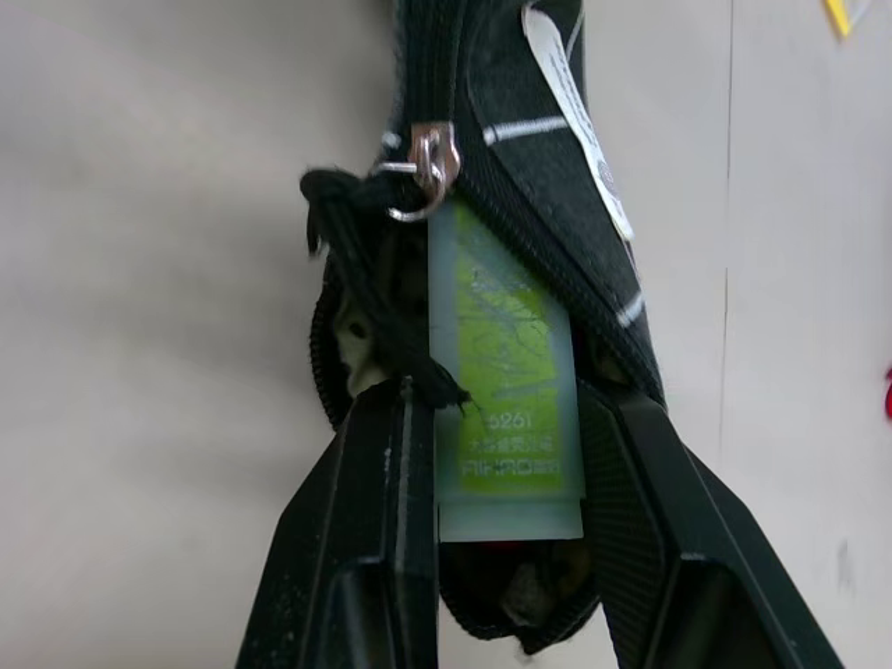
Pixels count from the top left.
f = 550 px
Would the object at 503,390 make it through a 0.032 meters-wide passage? yes
Checking: how far is the object at 503,390 from my camera right now? approximately 0.085 meters
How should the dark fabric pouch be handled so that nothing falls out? Keep it level and lift it gently.
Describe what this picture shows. A black gripper is at a small green item with a translucent case or sleeve, which sits in the opening of a dark zippered pouch on a pale surface.
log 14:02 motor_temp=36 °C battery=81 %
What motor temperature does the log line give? 36 °C
Estimate the physical length of the object at 503,390 from the picture. approximately 0.047 meters
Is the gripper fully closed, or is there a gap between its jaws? It is partly open, with a gap between its jaws.
